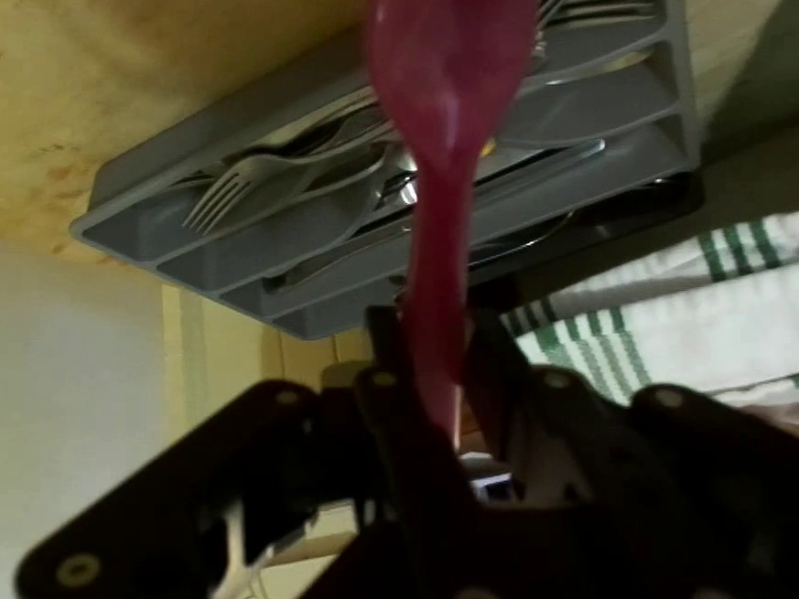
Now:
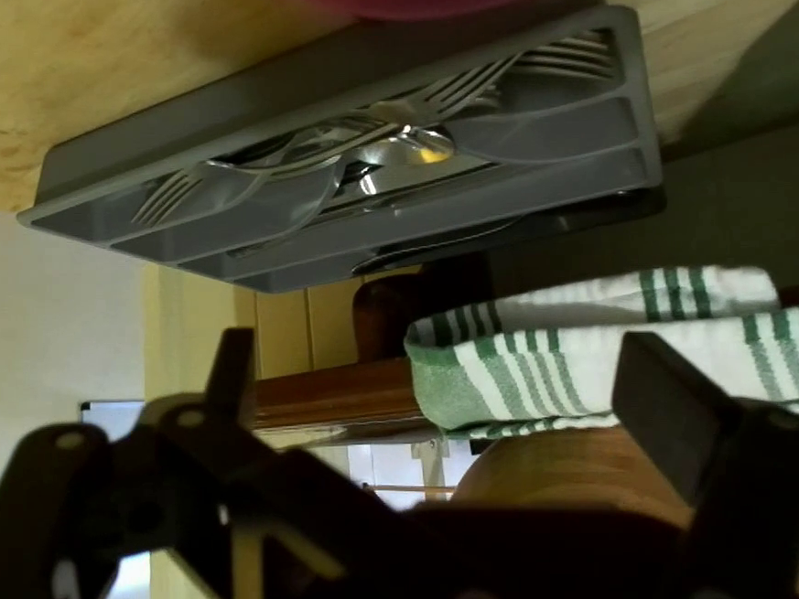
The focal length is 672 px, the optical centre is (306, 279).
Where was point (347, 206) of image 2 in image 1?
[387, 221]
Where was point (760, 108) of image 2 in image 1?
[780, 96]
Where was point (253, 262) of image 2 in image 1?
[289, 298]
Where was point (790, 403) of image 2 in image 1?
out of view
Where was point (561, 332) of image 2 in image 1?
[625, 308]
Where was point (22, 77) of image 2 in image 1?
[85, 74]
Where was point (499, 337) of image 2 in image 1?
[560, 324]
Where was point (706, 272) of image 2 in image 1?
[767, 222]
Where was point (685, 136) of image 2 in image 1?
[712, 135]
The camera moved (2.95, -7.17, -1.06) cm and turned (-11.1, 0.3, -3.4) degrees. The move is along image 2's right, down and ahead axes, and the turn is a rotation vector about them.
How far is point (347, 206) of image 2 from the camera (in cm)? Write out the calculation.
In image 1: (387, 221)
Lens distortion: small
With the camera's turn undone = (387, 221) rotated by (11.1, -0.3, 3.4) degrees = (394, 91)
Shift in y = 91 - 206 = -115 px
Pixels from centre = 91 - 279 = -188 px
Depth = (focal length * move down - pixels from centre * move ahead) / shift = (672 * (-7.17) - (-188) * (-1.06)) / (-115) = (-4818.24 - 199.28) / (-115) = -5017.52 / (-115) = 43.6 cm
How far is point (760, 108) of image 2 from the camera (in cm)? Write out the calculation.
In image 1: (780, 96)
Lens distortion: small
With the camera's turn undone = (780, 96) rotated by (11.1, -0.3, 3.4) degrees = (823, -21)
Shift in y = -21 - 108 = -129 px
Pixels from centre = -21 - 279 = -300 px
Depth = (focal length * move down - pixels from centre * move ahead) / shift = (672 * (-7.17) - (-300) * (-1.06)) / (-129) = (-4818.24 - 318) / (-129) = -5136.24 / (-129) = 39.8 cm
